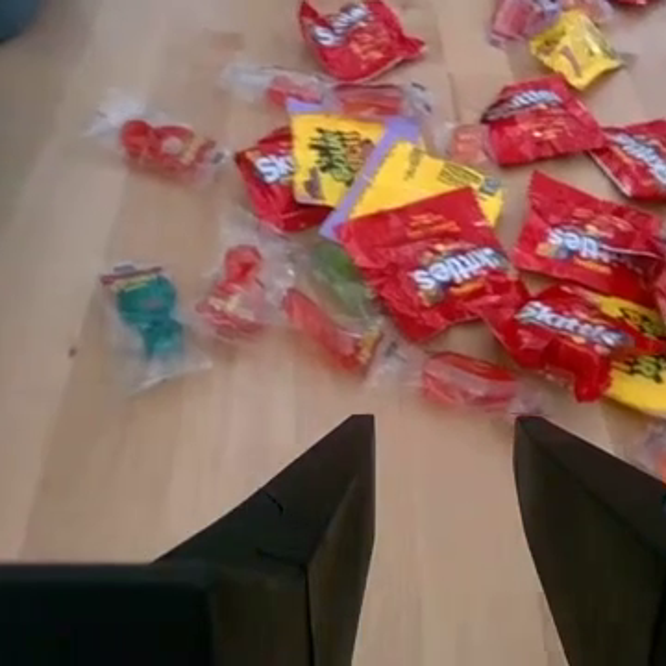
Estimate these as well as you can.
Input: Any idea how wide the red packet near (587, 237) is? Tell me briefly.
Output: Somewhere near 6.8 centimetres.
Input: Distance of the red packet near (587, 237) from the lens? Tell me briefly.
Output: Maybe 32.1 centimetres.
